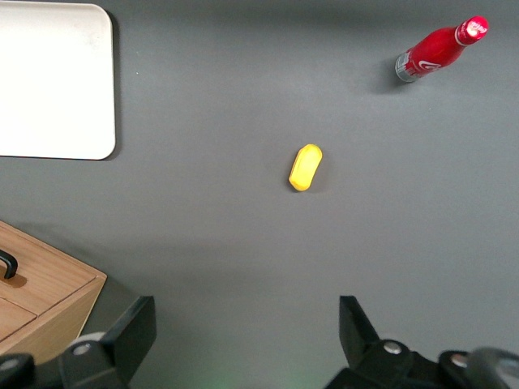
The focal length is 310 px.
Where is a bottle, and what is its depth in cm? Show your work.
Location: (442, 46)
Opposite edges: (431, 32), (452, 63)
Size in the image = √((452 − 431)² + (63 − 32)²) = 37 px
Real size ≈ 5.1 cm
Depth = focal length × real size ÷ size in the image = 310 × 5.1 ÷ 37 = 42.7 cm
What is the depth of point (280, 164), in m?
0.56
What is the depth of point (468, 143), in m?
0.55
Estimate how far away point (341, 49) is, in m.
0.53
